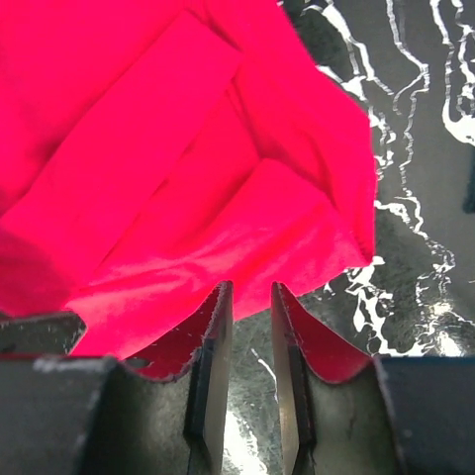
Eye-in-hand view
Q: how far are the fingertips from the red cloth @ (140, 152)? Tell me briefly.

Approximately 3.4 inches.

